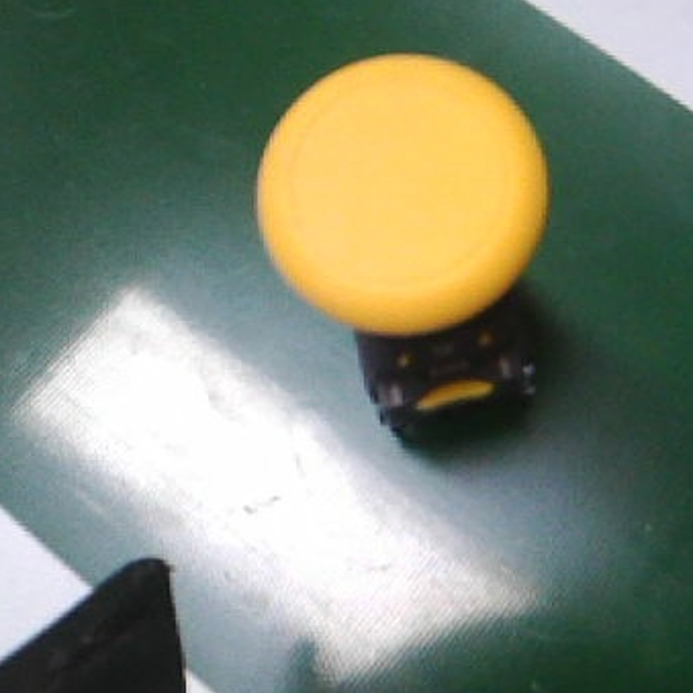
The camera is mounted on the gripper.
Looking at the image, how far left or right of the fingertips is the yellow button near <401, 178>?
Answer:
For the yellow button near <401, 178>: 0.015 m left.
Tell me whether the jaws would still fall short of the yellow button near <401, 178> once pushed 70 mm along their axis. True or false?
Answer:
false
